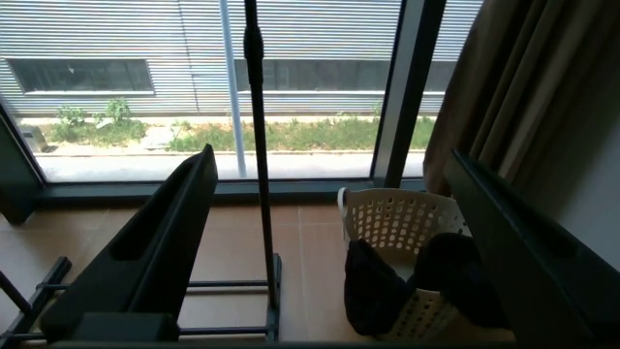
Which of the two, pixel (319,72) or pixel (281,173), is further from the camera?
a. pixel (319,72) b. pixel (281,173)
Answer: b
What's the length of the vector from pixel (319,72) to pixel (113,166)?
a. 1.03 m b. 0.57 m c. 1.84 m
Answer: a
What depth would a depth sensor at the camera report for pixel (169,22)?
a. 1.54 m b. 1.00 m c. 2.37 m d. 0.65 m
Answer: b
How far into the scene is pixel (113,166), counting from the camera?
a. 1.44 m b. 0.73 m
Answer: a
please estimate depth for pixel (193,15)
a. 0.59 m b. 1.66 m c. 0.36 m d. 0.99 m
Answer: d
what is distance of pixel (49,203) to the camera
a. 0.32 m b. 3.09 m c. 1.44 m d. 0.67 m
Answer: c
